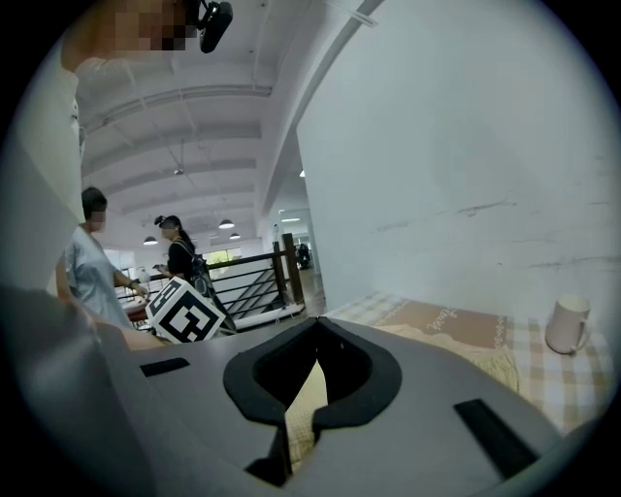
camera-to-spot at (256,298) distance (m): 2.86
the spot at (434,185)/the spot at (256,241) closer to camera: spot at (434,185)
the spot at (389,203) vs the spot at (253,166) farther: spot at (253,166)
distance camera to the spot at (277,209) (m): 4.27
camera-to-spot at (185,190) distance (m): 3.46
